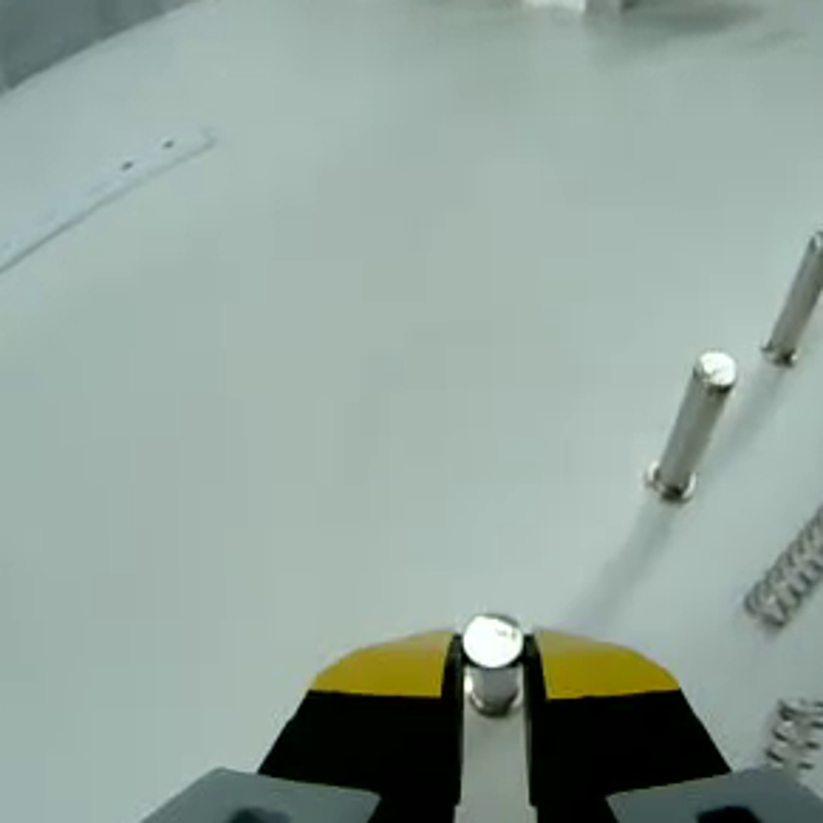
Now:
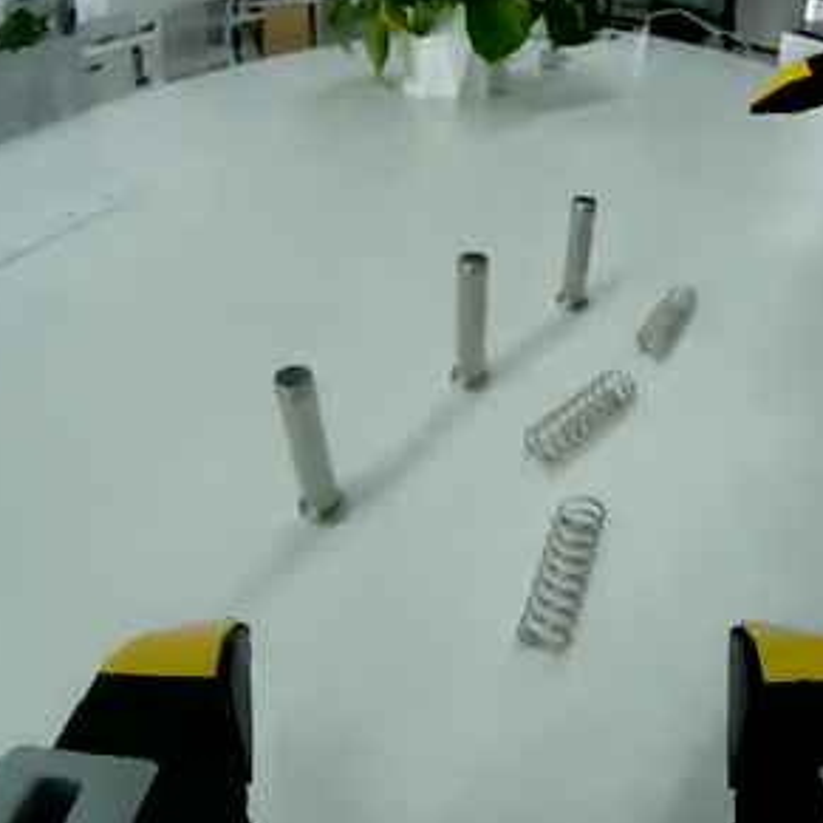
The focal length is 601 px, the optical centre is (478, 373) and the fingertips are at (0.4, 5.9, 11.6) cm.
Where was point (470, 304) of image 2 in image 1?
[694, 417]
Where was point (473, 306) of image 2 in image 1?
[697, 420]
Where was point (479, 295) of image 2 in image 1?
[709, 402]
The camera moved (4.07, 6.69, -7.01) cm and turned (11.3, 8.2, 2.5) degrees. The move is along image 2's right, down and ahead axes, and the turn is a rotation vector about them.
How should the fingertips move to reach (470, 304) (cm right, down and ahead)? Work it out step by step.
Same point in image 1: (694, 417)
Lens distortion: small
Without the rotation = (694, 417) rotated by (-11.3, -8.2, -2.5) degrees = (610, 528)
Shift in y = 528 - 304 = 224 px
Pixels from centre = 528 - 373 = 155 px
Depth = (focal length · move down - pixels from centre · move ahead) / shift = (601 · 6.69 - 155 · (-7.01)) / 224 = (4020.69 - (-1086.55)) / 224 = 5107.24 / 224 = 22.8 cm
Right of the camera = (x - centre x) · depth / focal length = (470 - 478) · 22.8 / 601 = -0.3 cm
Down from the camera = (y - centre y) · depth / focal length = (304 - 373) · 22.8 / 601 = -2.6 cm
Offset = (right, down, depth) - fingertips = (-0.3, -2.6, 22.8) - (0.4, 5.9, 11.6) = (-0.7, -8.5, 11.2) cm
Between the fingers? no
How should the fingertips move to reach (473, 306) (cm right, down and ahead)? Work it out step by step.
Same point in image 1: (697, 420)
Lens distortion: small
Without the rotation = (697, 420) rotated by (-11.3, -8.2, -2.5) degrees = (614, 530)
Shift in y = 530 - 306 = 224 px
Pixels from centre = 530 - 373 = 157 px
Depth = (focal length · move down - pixels from centre · move ahead) / shift = (601 · 6.69 - 157 · (-7.01)) / 224 = (4020.69 - (-1100.57)) / 224 = 5121.26 / 224 = 22.9 cm
Right of the camera = (x - centre x) · depth / focal length = (473 - 478) · 22.9 / 601 = -0.2 cm
Down from the camera = (y - centre y) · depth / focal length = (306 - 373) · 22.9 / 601 = -2.6 cm
Offset = (right, down, depth) - fingertips = (-0.2, -2.6, 22.9) - (0.4, 5.9, 11.6) = (-0.6, -8.5, 11.3) cm
Between the fingers? no
